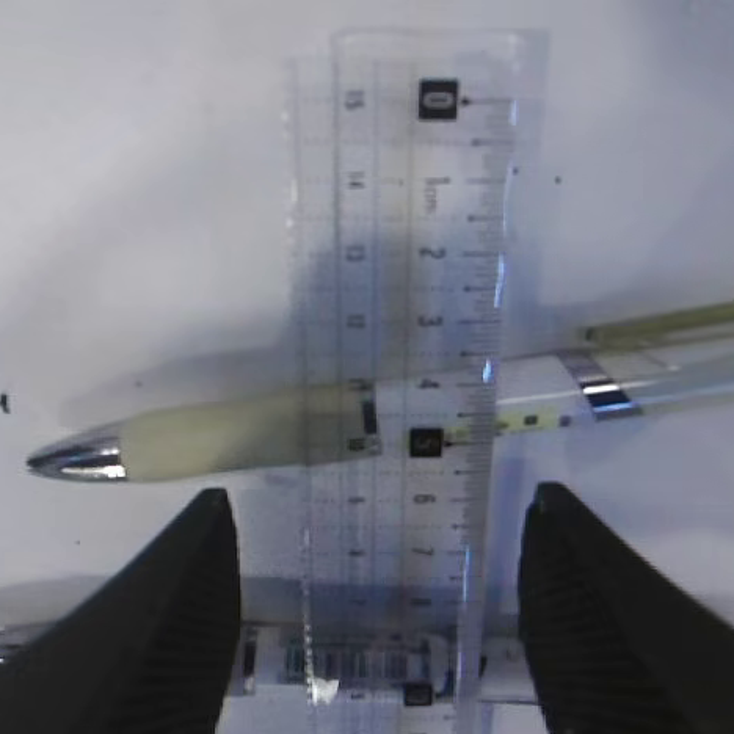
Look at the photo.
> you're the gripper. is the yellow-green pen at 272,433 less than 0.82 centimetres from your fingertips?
no
